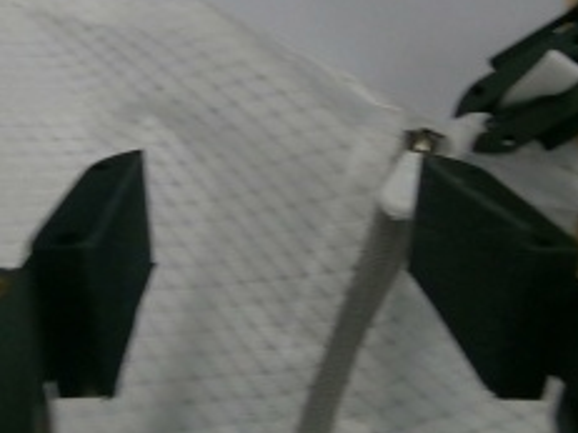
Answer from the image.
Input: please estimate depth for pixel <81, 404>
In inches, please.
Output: approximately 5.7 inches
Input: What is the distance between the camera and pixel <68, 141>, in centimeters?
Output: approximately 18.1 centimeters
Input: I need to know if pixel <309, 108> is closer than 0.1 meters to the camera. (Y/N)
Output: N
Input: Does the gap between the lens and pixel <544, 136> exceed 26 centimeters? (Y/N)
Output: N
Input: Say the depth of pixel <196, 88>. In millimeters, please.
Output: approximately 178 millimeters
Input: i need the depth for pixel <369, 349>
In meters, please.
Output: approximately 0.164 meters
